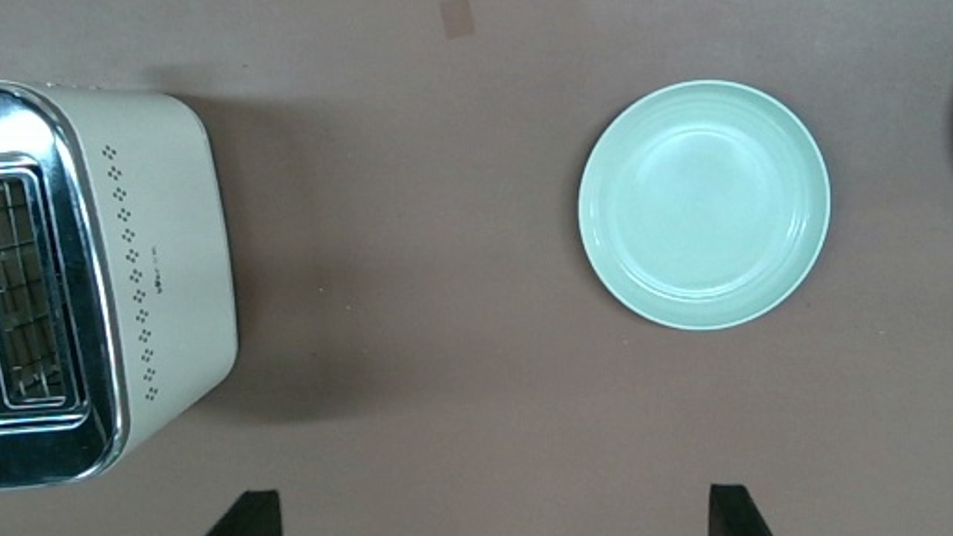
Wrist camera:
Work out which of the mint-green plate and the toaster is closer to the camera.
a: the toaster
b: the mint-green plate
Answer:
a
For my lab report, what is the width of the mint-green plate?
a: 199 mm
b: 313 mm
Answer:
a
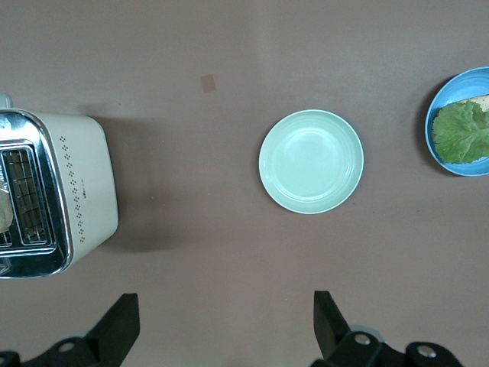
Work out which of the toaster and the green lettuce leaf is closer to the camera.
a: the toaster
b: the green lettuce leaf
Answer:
a
